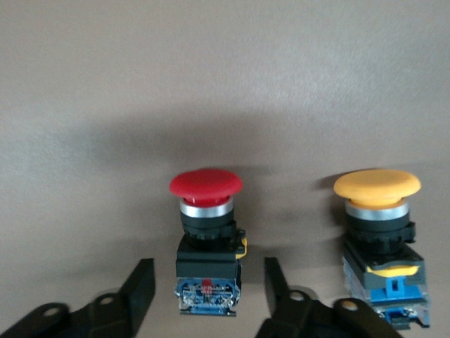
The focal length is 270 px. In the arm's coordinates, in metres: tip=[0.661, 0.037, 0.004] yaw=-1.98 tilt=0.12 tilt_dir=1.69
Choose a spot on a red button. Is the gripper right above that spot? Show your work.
Red button: at (205, 239)
Where the gripper would land: (208, 269)
Error right in the picture ~ 0.001 m
Error up in the picture ~ 0.025 m
Picture right, in the arm's axes = (cos(yaw), sin(yaw)) = (cos(-1.98), sin(-1.98)) = (-0.398, -0.917)
Picture up, in the arm's axes = (-sin(yaw), cos(yaw)) = (0.917, -0.398)
Move = error right * picture right + error up * picture up = 0.001 * (-0.398, -0.917) + 0.025 * (0.917, -0.398) = (0.023, -0.011) m
Target = tip + move = (0.661, 0.037) + (0.023, -0.011) = (0.684, 0.026) m
Distance to move = sqrt(0.023**2 + (-0.011)**2) = 0.025 m
Lined up (within 0.02 m)? 0.025 >= 0.02, so no
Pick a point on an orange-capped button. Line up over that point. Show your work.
Orange-capped button: at (380, 239)
Where the gripper would land: (208, 269)
Error right in the picture ~ 0.089 m
Error up in the picture ~ 0.030 m
Picture right, in the arm's axes = (cos(yaw), sin(yaw)) = (cos(-1.98), sin(-1.98)) = (-0.398, -0.917)
Picture up, in the arm's axes = (-sin(yaw), cos(yaw)) = (0.917, -0.398)
Move = error right * picture right + error up * picture up = 0.089 * (-0.398, -0.917) + 0.030 * (0.917, -0.398) = (-0.008, -0.094) m
Target = tip + move = (0.661, 0.037) + (-0.008, -0.094) = (0.653, -0.057) m
Distance to move = sqrt((-0.008)**2 + (-0.094)**2) = 0.094 m
Lined up before moving (within 0.02 m)? 0.094 >= 0.02, so no
